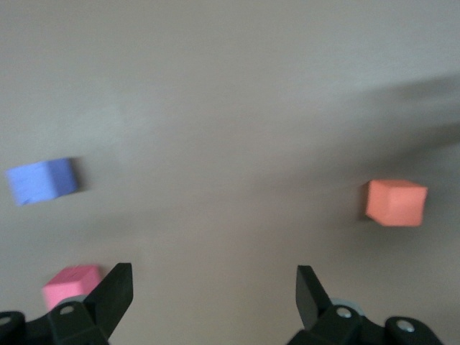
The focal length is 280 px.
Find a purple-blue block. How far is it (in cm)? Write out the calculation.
Pixel: (47, 180)
Endpoints: (37, 163), (46, 200)
Size in the image = sqrt((46 - 37)^2 + (200 - 163)^2) = 38 px
Actual size: about 5.8 cm
Distance from the camera = focal length * actual size / size in the image = 280 * 5.8 / 38 = 42.7 cm
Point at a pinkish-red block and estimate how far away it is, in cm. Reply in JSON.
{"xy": [75, 280], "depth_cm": 46.1}
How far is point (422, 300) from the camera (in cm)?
52.8
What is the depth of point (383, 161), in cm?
47.9
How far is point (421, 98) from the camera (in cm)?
46.0
